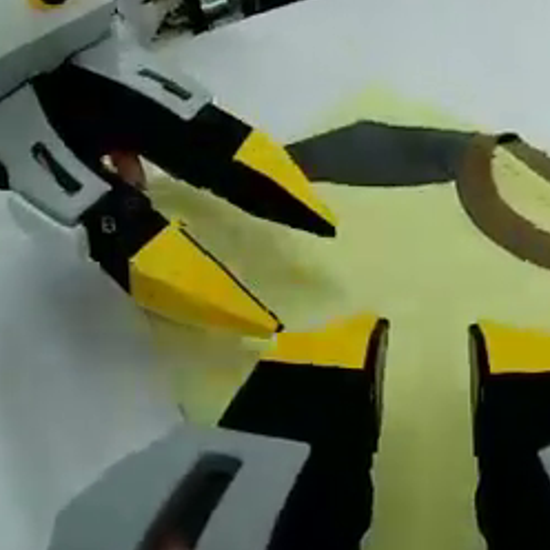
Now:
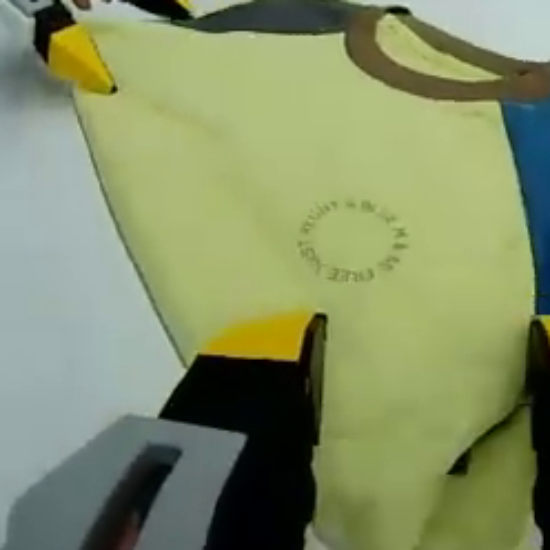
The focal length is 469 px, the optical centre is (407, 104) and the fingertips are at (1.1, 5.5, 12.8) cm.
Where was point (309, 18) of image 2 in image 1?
[405, 162]
